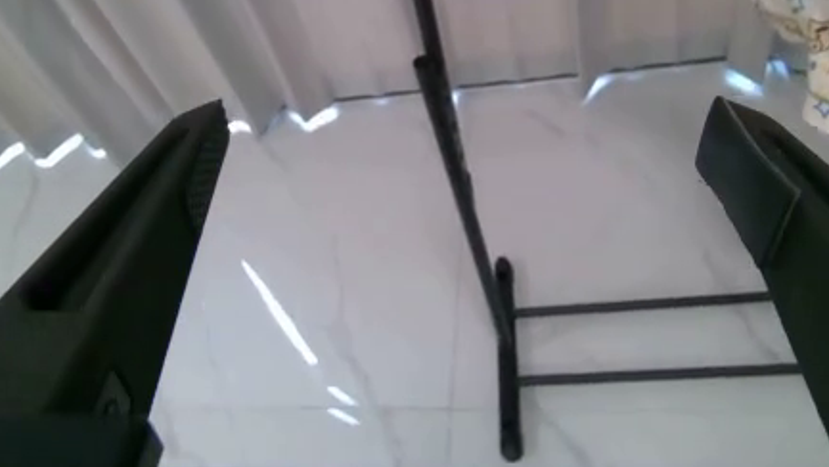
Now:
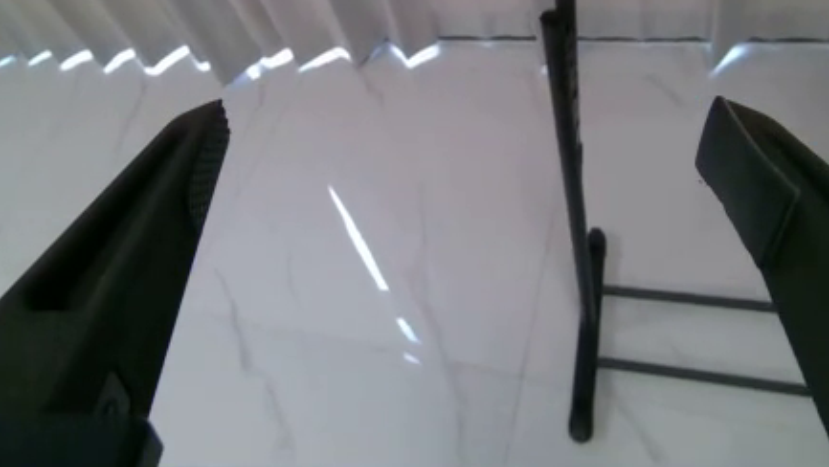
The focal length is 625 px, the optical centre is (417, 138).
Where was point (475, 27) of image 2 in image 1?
[368, 86]
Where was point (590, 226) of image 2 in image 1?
[494, 254]
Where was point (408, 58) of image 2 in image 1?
[306, 122]
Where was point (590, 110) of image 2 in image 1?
[482, 149]
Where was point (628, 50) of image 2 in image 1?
[510, 91]
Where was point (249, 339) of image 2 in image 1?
[174, 423]
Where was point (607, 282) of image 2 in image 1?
[518, 305]
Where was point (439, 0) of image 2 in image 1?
[330, 64]
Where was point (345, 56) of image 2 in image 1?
[245, 128]
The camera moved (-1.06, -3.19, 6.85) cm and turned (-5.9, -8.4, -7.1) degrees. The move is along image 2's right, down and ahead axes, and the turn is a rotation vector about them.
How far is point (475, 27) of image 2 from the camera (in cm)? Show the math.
In image 1: (368, 86)
Lens distortion: small
With the camera's turn undone = (368, 86) rotated by (5.9, 8.4, 7.1) degrees = (471, 20)
Disparity in y = 20 - 27 = -7 px, too small to triangulate
Depth by eye ~ 171.6 cm
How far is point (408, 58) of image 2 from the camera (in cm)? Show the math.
In image 1: (306, 122)
Lens distortion: small
With the camera's turn undone = (306, 122) rotated by (5.9, 8.4, 7.1) degrees = (405, 50)
Disparity in y = 50 - 58 = -8 px, too small to triangulate
Depth by eye ~ 175.8 cm
